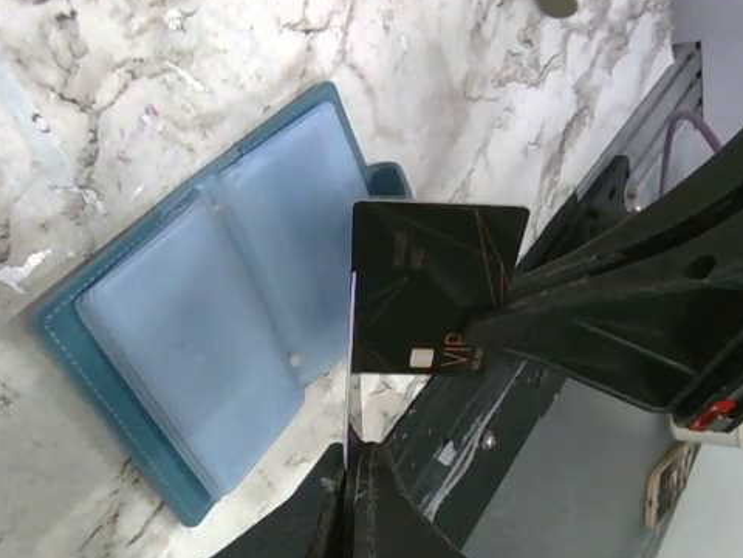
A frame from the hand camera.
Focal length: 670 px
Query: Say whether the dark VIP card is less than 9 in from the pincer tips. Return a boolean.
Result: true
